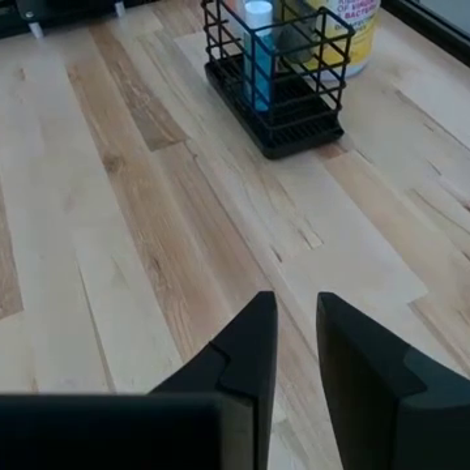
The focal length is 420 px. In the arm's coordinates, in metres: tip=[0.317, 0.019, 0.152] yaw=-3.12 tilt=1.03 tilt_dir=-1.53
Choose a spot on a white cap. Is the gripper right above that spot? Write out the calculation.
White cap: at (257, 21)
Where the gripper would land: (283, 451)
Offset right in the image ≈ -0.011 m
Offset up in the image ≈ 0.289 m
Image right, in the arm's axes = (cos(yaw), sin(yaw)) = (cos(-3.12), sin(-3.12)) = (-1.000, -0.022)
Image up, in the arm's axes = (-sin(yaw), cos(yaw)) = (0.022, -1.000)
Move = offset right × image right + offset up × image up = -0.011 × (-1.000, -0.022) + 0.289 × (0.022, -1.000) = (0.017, -0.289) m
New position = tip + move = (0.317, 0.019) + (0.017, -0.289) = (0.334, -0.270) m
Distance to move = √(0.017² + (-0.289)²) = 0.289 m
Lined up (within 0.02 m)? 0.289 ≥ 0.02, so no
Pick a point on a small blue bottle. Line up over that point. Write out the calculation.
Small blue bottle: at (253, 52)
Where the gripper would land: (283, 451)
Offset right in the image ≈ -0.015 m
Offset up in the image ≈ 0.284 m
Image right, in the arm's axes = (cos(yaw), sin(yaw)) = (cos(-3.12), sin(-3.12)) = (-1.000, -0.022)
Image up, in the arm's axes = (-sin(yaw), cos(yaw)) = (0.022, -1.000)
Move = offset right × image right + offset up × image up = -0.015 × (-1.000, -0.022) + 0.284 × (0.022, -1.000) = (0.021, -0.284) m
New position = tip + move = (0.317, 0.019) + (0.021, -0.284) = (0.338, -0.265) m
Distance to move = √(0.021² + (-0.284)²) = 0.285 m
Lined up before the move (within 0.02 m)? 0.285 ≥ 0.02, so no
